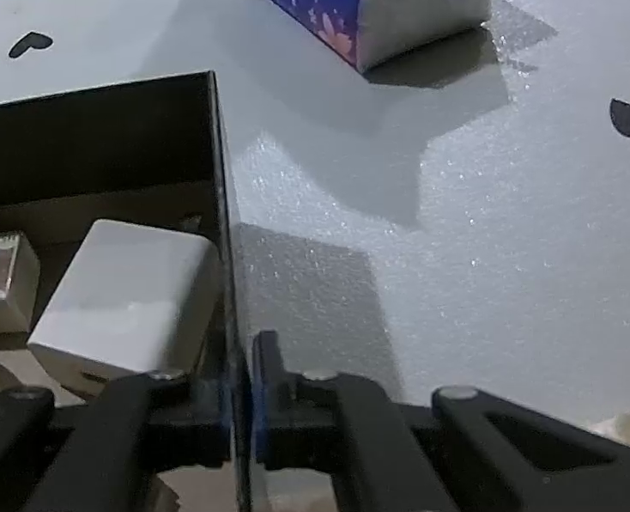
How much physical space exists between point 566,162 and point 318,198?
0.350ft

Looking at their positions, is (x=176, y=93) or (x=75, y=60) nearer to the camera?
(x=176, y=93)

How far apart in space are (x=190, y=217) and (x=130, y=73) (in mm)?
128

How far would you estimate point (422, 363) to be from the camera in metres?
0.200

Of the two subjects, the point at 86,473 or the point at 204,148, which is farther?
the point at 204,148

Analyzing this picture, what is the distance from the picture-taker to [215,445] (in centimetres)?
8.9

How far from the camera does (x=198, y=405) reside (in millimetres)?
92

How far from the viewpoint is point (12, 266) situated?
200 mm

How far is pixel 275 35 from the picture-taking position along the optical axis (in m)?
0.319

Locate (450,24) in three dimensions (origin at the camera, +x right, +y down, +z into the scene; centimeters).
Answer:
(6.9, -11.3, 29.8)

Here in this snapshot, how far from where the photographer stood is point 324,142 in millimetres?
266

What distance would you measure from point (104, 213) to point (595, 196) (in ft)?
0.624

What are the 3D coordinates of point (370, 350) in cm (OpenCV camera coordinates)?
(1.8, 3.1, 20.4)

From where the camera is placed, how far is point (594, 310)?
0.208 m

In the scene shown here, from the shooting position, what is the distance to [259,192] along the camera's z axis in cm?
25.0

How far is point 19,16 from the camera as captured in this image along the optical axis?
353 mm

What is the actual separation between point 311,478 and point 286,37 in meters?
0.229

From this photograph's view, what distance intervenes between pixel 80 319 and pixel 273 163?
110mm

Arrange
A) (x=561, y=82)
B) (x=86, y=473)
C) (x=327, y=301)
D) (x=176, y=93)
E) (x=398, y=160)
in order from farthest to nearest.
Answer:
(x=561, y=82)
(x=398, y=160)
(x=327, y=301)
(x=176, y=93)
(x=86, y=473)

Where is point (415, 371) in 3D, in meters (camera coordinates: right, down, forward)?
(0.032, 0.037, 0.198)

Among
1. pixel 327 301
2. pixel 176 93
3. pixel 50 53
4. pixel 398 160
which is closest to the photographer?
pixel 176 93

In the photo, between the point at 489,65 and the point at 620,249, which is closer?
the point at 620,249

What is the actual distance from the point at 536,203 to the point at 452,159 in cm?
3.9
